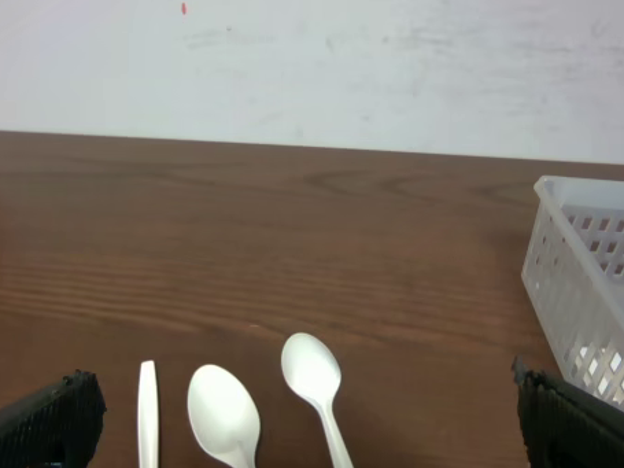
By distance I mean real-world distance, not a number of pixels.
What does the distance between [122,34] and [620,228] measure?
22.15 inches

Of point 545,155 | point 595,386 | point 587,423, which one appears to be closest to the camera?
point 587,423

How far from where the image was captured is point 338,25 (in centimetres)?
52.0

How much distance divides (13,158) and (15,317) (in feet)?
1.064

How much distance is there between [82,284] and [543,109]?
1.841 feet

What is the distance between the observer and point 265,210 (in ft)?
1.525

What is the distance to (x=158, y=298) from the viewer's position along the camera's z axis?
34.7 centimetres

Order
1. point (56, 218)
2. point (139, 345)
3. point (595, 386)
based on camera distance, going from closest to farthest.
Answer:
point (595, 386), point (139, 345), point (56, 218)

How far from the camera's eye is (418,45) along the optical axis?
0.529 meters

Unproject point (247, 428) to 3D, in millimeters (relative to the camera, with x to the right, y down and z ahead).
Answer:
(-37, 111, 251)

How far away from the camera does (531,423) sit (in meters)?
0.091

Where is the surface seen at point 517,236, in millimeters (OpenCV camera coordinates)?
(199, 3, 432)

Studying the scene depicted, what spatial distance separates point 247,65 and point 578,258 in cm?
43.3

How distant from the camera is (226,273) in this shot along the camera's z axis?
14.80 inches

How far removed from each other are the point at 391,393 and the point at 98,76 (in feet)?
1.744

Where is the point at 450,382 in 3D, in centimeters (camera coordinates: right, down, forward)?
(8.9, 9.6, 28.7)

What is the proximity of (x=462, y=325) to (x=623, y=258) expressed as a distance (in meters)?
0.151

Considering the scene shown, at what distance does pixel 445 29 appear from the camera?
20.41 inches

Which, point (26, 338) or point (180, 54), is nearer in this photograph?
point (26, 338)

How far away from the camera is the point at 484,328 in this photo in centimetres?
32.8

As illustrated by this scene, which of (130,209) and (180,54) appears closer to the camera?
(130,209)

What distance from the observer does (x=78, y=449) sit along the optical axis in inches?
3.40

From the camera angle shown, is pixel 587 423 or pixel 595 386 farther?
pixel 595 386
